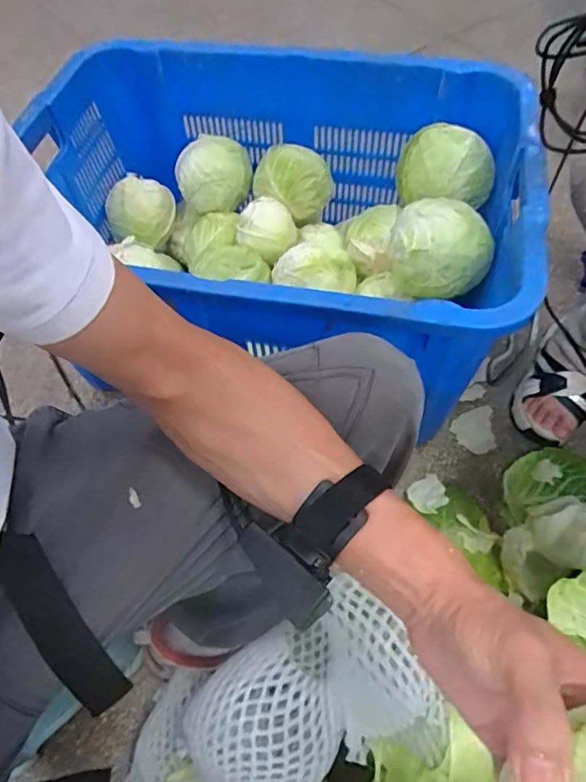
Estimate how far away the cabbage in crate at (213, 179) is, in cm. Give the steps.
Opposite edges: (203, 134), (203, 215)
Physical size: about 13.6 cm
Size in pixels = 215 - 134 = 81 px
Focal length: about 530 px
Depth = focal length * physical size / size in pixels = 530 * 13.6 / 81 = 89.0 cm
